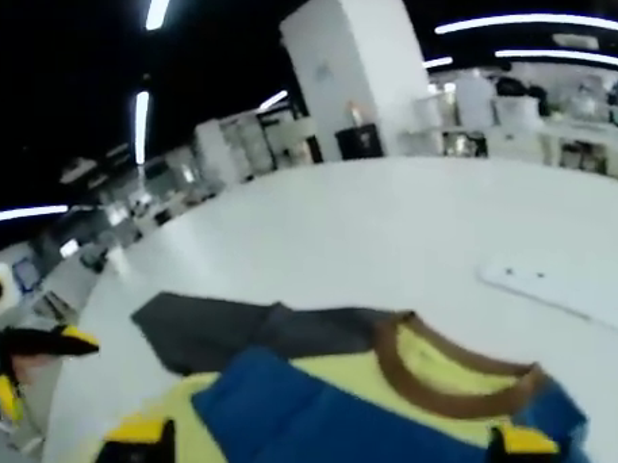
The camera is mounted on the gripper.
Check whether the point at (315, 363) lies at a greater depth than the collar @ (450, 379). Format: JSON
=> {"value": true}
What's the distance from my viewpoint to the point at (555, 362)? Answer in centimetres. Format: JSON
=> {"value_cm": 13.2}
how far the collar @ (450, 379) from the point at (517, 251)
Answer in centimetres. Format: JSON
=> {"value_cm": 21.2}
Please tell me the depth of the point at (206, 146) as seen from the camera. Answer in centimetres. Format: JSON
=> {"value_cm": 563.6}
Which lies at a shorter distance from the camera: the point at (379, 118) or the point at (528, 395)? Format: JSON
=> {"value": "point at (528, 395)"}
